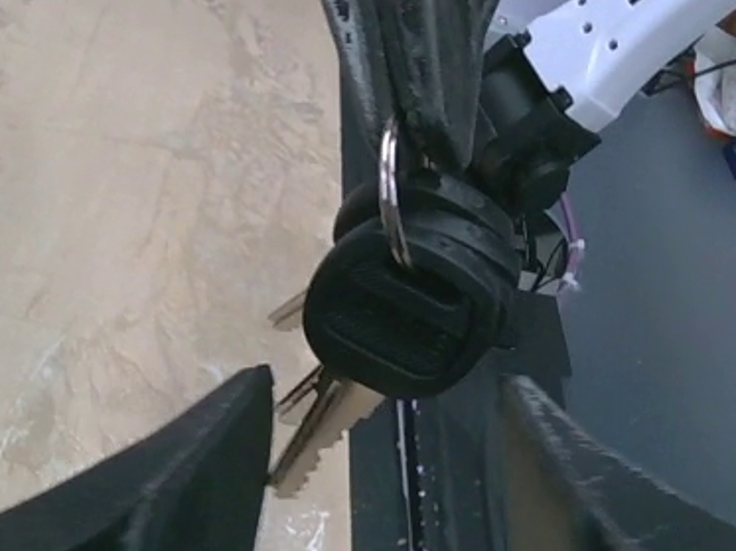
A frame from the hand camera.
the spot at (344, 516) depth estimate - 0.417 m
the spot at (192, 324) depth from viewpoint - 0.443 m
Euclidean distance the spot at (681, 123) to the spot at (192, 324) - 0.574 m
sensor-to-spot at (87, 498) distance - 0.088 m
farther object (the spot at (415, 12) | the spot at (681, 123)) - the spot at (681, 123)
